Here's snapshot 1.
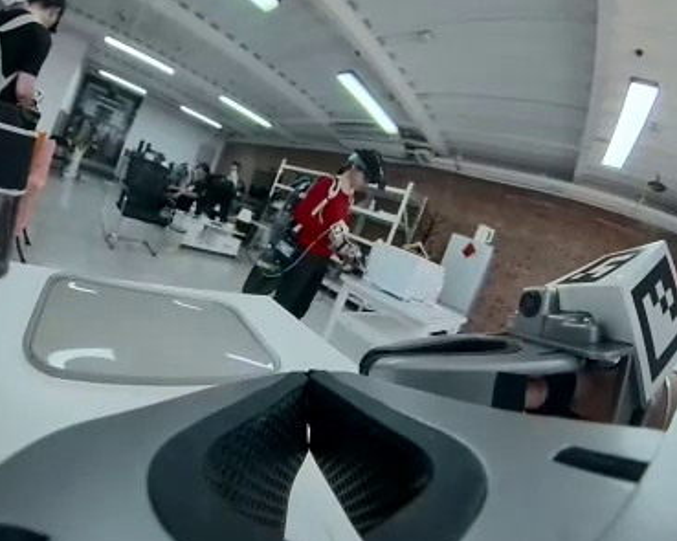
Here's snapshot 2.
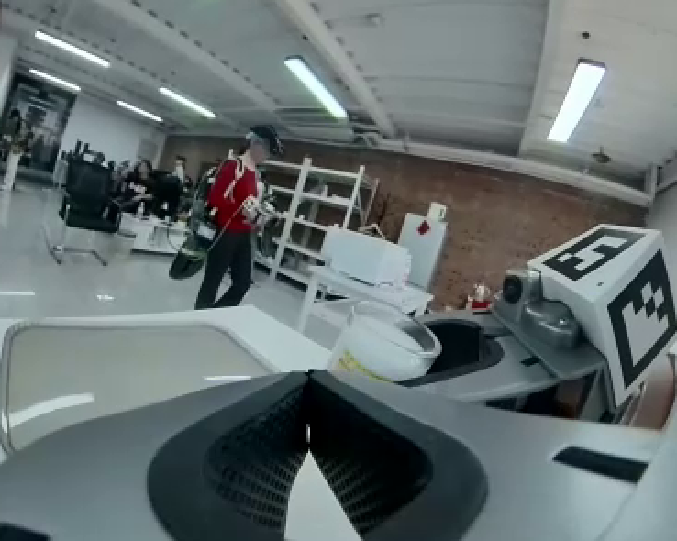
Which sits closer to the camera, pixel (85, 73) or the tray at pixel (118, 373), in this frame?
The tray at pixel (118, 373)
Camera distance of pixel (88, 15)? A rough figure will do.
1.9 m
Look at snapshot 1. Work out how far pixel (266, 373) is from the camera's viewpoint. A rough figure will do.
0.4 m
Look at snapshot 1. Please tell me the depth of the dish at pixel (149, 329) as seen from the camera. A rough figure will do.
0.4 m
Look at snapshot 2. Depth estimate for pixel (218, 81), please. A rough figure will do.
3.7 m
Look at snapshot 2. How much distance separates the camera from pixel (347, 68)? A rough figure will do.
2.6 m
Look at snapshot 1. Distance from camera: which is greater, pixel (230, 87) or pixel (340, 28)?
Pixel (230, 87)
